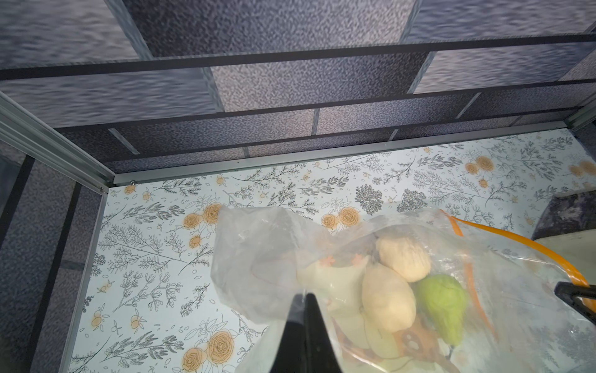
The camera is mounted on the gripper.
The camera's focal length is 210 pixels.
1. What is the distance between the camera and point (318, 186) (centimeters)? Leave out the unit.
44.2
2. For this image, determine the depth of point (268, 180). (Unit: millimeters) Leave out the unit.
440
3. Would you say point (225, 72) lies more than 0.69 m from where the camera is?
nope
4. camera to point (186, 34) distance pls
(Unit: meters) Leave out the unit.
0.252
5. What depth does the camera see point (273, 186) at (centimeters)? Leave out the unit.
43.5
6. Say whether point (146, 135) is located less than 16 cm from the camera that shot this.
nope
